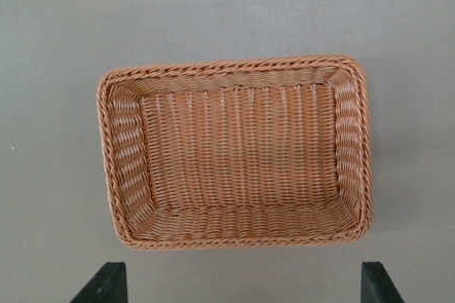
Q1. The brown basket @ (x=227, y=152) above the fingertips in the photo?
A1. yep

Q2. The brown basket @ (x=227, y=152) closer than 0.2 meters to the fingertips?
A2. nope

